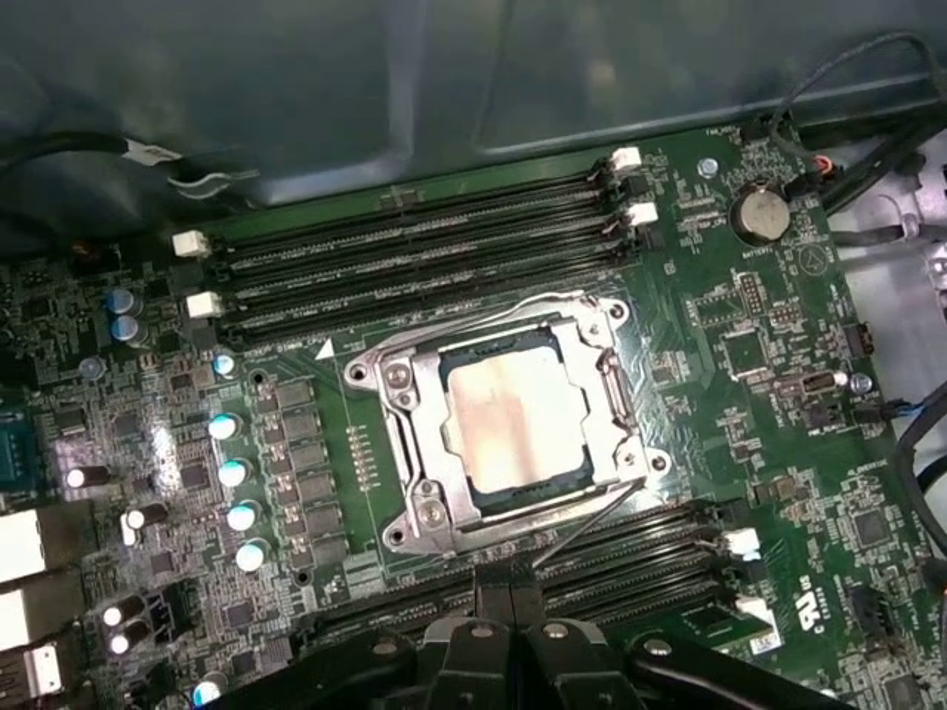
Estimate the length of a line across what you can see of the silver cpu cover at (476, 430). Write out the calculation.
Actual span ≈ 8.4 cm
Opposite edges: (394, 452), (630, 390)
Span in the image = √((630 - 394)² + (452 - 390)²) = 244 px
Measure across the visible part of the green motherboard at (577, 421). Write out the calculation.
Actual span ≈ 28.9 cm
Opposite edges: (37, 432), (878, 415)
Span in the image = √((878 - 37)² + (432 - 415)²) = 841 px
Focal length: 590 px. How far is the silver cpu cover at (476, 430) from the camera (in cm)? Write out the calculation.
Distance = focal length · actual span / span in the image = 590 · 8.4 / 244 = 20.3 cm
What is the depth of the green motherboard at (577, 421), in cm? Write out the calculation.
Distance = focal length · actual span / span in the image = 590 · 28.9 / 841 = 20.3 cm
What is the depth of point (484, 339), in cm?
20.0
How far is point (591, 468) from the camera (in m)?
0.20
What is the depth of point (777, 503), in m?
0.21
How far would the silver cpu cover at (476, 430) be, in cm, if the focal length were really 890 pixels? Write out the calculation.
Distance = focal length · actual span / span in the image = 890 · 8.4 / 244 = 30.6 cm
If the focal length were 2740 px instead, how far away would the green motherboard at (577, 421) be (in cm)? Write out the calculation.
Distance = focal length · actual span / span in the image = 2740 · 28.9 / 841 = 94.2 cm
